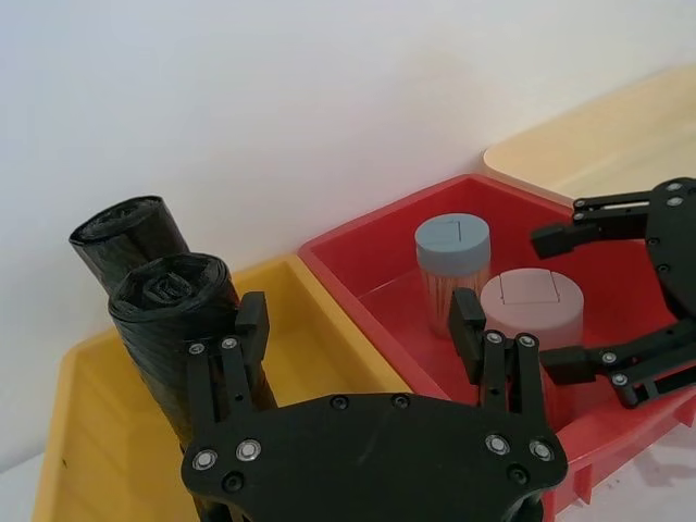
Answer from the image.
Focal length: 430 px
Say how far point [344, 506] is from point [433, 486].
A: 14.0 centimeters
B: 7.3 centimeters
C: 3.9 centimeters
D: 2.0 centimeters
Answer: D
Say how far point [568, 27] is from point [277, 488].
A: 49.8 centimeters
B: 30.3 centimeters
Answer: A
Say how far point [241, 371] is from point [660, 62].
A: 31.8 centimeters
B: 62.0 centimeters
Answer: B
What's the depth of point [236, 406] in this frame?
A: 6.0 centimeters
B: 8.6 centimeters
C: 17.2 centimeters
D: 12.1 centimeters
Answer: D
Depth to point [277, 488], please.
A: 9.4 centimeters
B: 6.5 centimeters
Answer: A
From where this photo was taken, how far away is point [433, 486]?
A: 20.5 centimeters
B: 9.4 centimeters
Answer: B
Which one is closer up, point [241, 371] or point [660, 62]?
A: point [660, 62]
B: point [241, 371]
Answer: B
